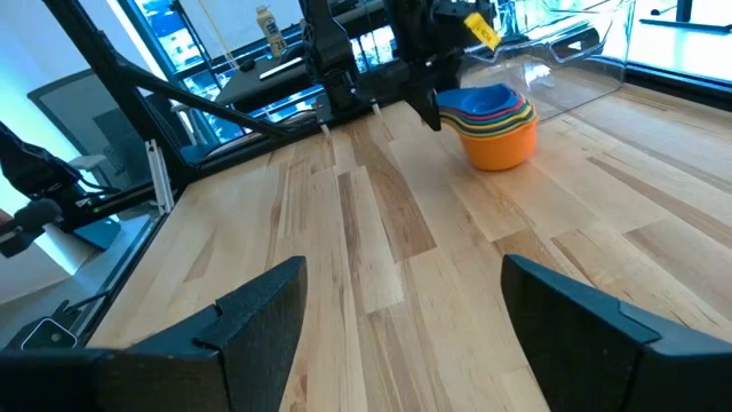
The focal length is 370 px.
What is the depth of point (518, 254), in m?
0.311
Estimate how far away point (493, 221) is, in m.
0.354
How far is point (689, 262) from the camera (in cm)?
25.2
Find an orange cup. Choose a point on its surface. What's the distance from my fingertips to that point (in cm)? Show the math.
Where the fingertips would meet: at (409, 270), depth ≈ 10.9 cm
Orange cup: at (496, 153), depth ≈ 39.9 cm
Ahead = object depth − fingertip depth = 39.9 − 10.9 = 29.0 cm
Right of the fingertips ≈ 12.3 cm
Down from the fingertips ≈ -7.6 cm
Distance = √(ahead² + right² + down²) = √(29.0² + 12.3² + (-7.6)²) = 32.4 cm
